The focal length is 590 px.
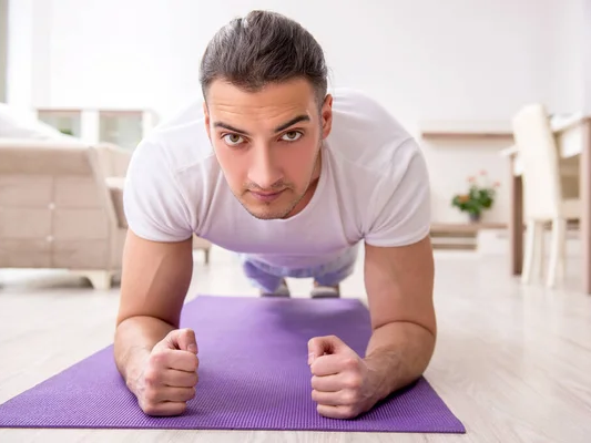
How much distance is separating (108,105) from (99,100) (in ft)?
0.40

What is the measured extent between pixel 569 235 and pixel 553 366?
5.54 m

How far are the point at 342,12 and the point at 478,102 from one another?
1.98 m

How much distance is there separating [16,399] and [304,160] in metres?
0.64

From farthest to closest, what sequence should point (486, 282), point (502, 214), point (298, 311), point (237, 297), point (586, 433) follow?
point (502, 214) > point (486, 282) > point (237, 297) > point (298, 311) > point (586, 433)

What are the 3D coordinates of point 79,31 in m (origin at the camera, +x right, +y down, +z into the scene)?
(-2.62, -2.30, 7.06)

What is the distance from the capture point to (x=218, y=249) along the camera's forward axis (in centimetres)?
629

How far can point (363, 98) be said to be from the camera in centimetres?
132

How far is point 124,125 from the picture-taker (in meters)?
6.86

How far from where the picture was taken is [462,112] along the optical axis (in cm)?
708

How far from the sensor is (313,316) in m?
1.95

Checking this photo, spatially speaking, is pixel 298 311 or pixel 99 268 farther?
pixel 99 268

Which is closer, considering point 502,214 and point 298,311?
point 298,311

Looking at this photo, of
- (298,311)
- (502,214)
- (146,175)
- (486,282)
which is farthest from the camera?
(502,214)

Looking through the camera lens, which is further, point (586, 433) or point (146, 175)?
point (146, 175)

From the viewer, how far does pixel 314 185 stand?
1.20 m

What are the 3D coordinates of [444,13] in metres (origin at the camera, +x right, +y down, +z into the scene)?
(1.80, -2.52, 7.10)

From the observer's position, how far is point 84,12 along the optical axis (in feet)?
23.2

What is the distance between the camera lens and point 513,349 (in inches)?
61.4

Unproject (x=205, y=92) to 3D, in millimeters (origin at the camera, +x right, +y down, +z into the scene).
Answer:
(-155, -222, 1006)

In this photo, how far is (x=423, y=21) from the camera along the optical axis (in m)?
7.11

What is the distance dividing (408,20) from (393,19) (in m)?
0.19

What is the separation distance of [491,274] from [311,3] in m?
4.40
